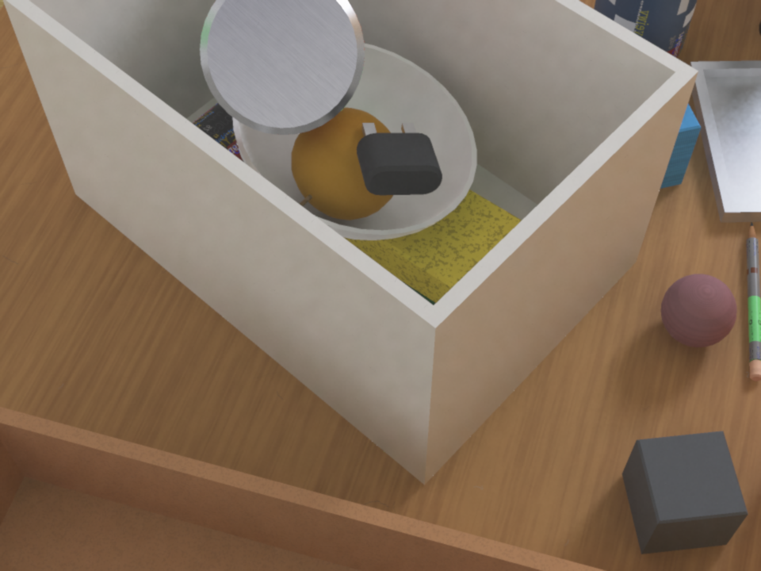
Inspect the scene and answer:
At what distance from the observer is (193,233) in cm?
63.2

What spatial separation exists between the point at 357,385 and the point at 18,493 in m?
0.197

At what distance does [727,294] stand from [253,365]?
27.7cm

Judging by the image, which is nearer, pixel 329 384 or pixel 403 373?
pixel 403 373

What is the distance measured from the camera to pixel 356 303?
21.06 inches

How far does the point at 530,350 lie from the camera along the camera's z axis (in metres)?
0.641

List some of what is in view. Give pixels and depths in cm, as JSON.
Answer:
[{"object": "charger", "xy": [398, 162], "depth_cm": 58.8}, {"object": "block", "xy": [683, 492], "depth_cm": 58.2}]

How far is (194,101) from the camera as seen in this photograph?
77.1cm

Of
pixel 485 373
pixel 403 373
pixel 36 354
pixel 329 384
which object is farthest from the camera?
pixel 36 354

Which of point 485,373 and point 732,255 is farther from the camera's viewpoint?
point 732,255

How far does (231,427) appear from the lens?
25.75 inches

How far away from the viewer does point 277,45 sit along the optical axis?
589 millimetres

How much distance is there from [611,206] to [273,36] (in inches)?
7.67

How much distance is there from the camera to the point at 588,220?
22.69 inches

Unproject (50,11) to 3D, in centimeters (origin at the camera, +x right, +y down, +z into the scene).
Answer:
(-17.9, -14.8, 62.3)

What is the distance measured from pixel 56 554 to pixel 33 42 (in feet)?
0.896

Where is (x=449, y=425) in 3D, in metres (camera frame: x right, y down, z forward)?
(0.036, 0.073, 0.601)

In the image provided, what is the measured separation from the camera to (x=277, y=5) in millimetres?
585
